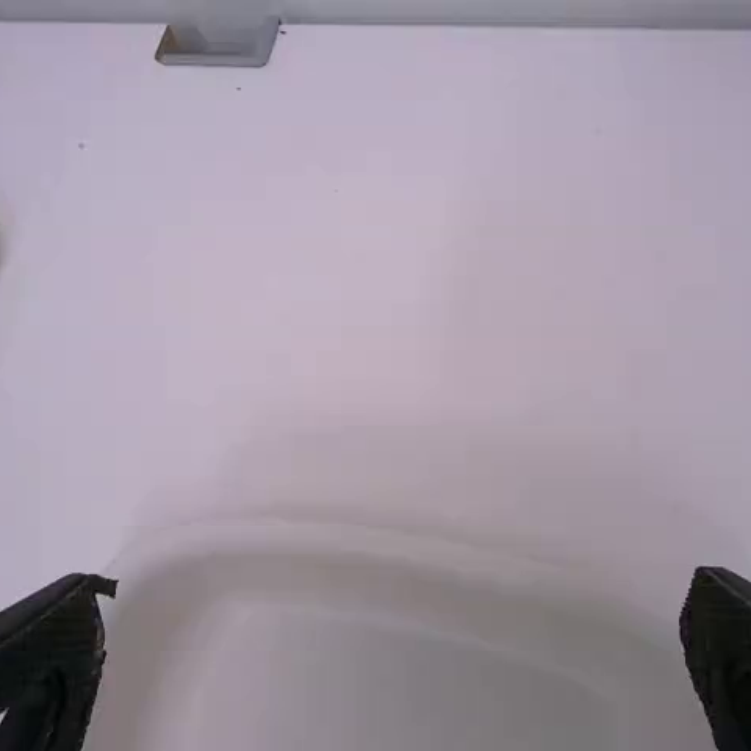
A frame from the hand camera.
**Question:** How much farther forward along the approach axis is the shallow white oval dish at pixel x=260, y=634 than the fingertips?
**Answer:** Along the gripper's pointing direction, the shallow white oval dish at pixel x=260, y=634 lies ahead of the fingertips by 3.1 in.

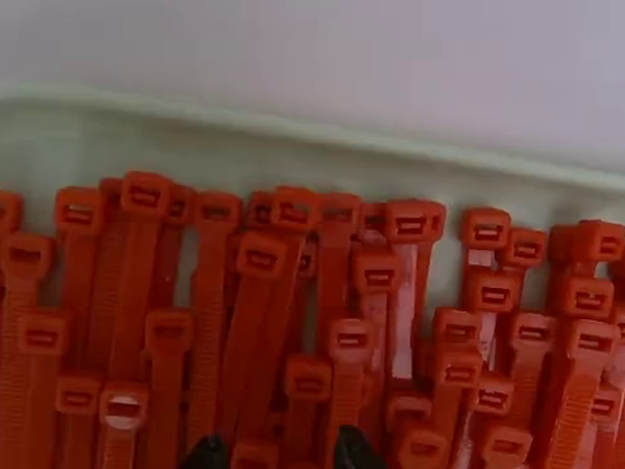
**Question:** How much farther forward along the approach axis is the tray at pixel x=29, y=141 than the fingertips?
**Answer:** Along the gripper's pointing direction, the tray at pixel x=29, y=141 lies ahead of the fingertips by 1.3 in.

